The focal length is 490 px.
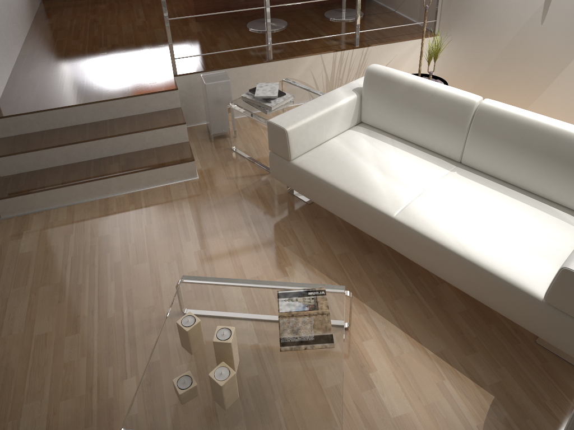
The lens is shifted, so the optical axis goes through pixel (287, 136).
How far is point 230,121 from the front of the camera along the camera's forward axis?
11.4 ft

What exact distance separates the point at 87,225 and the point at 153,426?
5.08 feet

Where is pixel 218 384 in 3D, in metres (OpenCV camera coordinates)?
(-0.22, 0.81, 1.60)

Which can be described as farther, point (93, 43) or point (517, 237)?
point (93, 43)

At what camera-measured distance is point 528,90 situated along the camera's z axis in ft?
11.2

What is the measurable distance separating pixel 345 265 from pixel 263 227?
543 millimetres

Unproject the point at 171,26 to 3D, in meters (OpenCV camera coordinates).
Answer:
(-1.12, -1.07, 4.75)

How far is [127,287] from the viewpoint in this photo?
8.17ft

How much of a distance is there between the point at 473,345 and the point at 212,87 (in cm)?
229

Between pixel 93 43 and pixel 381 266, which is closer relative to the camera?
pixel 381 266

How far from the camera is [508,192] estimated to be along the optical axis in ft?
7.88

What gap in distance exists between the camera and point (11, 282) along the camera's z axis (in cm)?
255

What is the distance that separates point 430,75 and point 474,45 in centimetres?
51

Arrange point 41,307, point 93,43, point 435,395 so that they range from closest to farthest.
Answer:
point 435,395, point 41,307, point 93,43

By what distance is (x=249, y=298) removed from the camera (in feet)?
6.83

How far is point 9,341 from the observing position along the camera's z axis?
2233mm

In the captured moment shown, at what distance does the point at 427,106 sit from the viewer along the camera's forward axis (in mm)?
2708

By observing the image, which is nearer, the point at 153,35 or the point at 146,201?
the point at 146,201

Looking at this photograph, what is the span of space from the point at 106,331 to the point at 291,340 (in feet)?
3.11

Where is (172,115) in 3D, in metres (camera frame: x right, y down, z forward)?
(-0.81, -0.15, 3.46)

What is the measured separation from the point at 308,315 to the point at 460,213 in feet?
2.86

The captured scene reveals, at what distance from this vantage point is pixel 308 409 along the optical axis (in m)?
1.66

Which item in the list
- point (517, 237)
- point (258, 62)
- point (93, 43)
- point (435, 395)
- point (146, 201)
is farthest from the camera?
point (93, 43)
